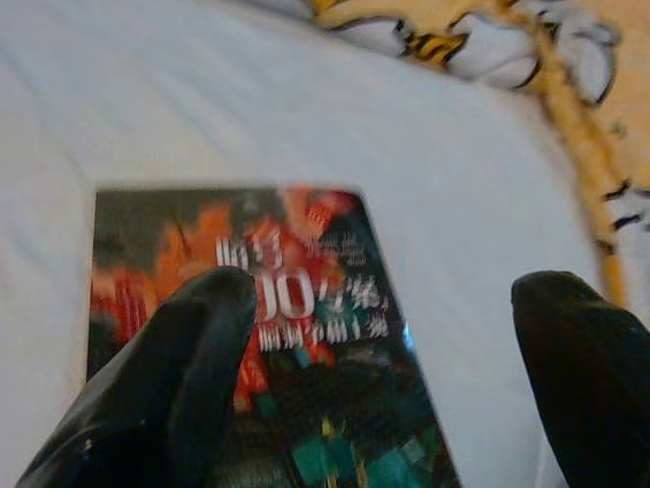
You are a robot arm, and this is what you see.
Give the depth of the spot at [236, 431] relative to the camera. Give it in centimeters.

18.4 centimeters

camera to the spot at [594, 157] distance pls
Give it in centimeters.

36.0 centimeters

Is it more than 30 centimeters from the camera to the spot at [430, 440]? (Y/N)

N

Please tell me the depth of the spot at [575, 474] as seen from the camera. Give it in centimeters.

7.4 centimeters

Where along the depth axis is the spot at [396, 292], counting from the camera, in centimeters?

25.4 centimeters

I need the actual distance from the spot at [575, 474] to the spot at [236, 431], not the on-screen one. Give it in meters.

0.138 meters

